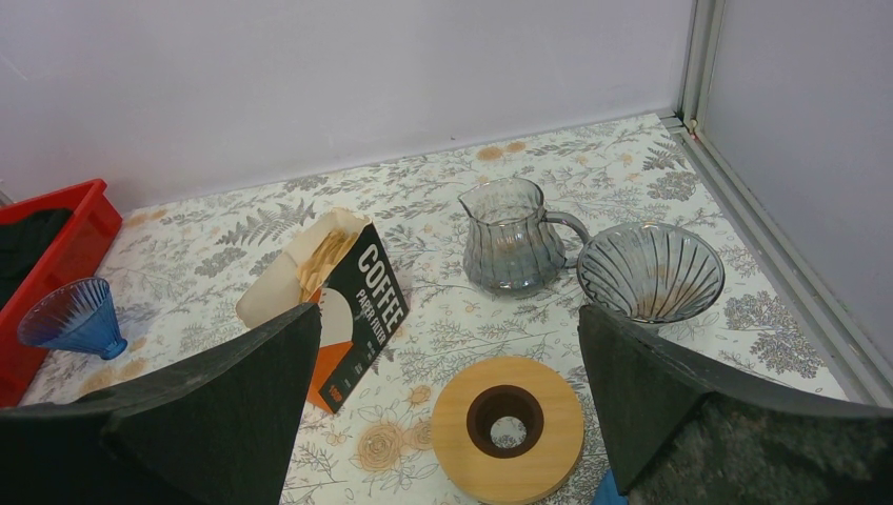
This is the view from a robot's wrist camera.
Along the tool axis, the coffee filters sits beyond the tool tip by 183 mm.
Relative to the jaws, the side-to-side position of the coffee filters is 121 mm to the left.
